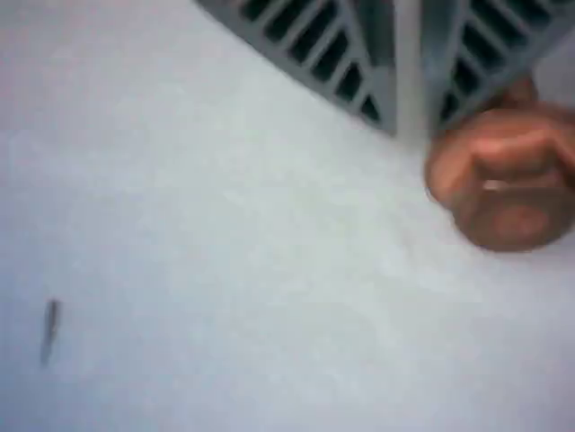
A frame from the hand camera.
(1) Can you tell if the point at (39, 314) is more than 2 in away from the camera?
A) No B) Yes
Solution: B) Yes
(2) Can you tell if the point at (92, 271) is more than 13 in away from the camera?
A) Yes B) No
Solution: B) No
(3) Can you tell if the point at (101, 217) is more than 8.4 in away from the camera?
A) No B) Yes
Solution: A) No
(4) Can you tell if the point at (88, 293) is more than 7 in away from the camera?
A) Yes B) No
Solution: B) No
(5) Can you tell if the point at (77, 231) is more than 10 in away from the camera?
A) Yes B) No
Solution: B) No
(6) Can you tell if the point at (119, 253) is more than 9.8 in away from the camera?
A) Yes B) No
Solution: B) No
